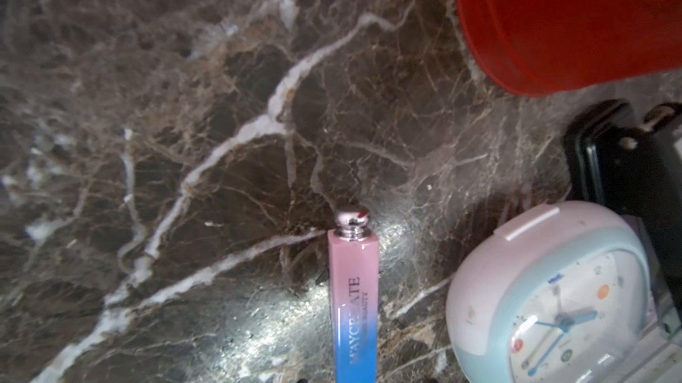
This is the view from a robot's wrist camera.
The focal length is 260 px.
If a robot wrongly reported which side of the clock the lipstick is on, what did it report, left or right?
right
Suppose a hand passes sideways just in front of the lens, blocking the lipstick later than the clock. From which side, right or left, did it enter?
right
